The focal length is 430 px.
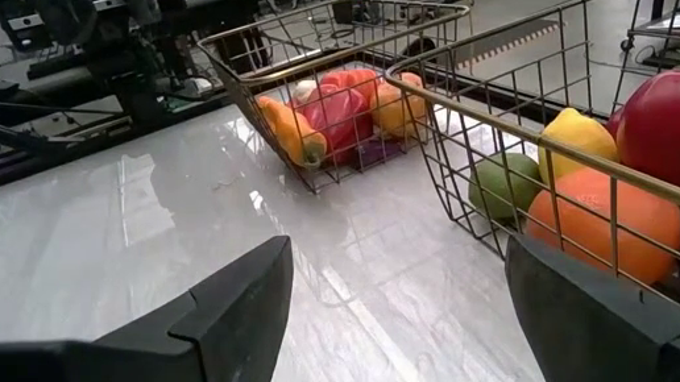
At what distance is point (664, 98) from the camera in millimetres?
214

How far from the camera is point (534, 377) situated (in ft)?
0.706

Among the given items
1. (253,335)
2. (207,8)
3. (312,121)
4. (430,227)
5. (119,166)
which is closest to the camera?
(253,335)

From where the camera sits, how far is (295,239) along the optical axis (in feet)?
1.198

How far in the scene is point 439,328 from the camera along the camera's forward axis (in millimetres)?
254

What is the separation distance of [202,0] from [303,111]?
2.882 feet

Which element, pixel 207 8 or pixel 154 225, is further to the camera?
pixel 207 8

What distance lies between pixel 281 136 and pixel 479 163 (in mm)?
181

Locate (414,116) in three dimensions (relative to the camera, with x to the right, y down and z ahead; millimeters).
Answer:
(76, -76, 434)

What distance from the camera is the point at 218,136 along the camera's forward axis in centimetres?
61.4

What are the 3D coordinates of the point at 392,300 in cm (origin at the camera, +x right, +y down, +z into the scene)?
(3.4, 7.2, 28.2)

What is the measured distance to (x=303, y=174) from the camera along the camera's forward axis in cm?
45.6

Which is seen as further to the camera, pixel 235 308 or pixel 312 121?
pixel 312 121

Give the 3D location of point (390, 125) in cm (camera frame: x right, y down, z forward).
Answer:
(5.2, -6.6, 43.2)

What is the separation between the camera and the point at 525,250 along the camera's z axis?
9.3cm

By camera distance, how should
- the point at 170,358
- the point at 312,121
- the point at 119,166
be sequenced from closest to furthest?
the point at 170,358
the point at 312,121
the point at 119,166

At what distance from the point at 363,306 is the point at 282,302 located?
0.196m

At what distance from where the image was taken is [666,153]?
214 mm

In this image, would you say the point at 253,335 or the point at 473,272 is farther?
the point at 473,272

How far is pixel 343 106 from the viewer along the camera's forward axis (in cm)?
43.6

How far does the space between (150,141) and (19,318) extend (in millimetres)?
352

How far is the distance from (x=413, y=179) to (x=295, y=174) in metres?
0.130

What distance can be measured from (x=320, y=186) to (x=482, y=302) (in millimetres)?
210
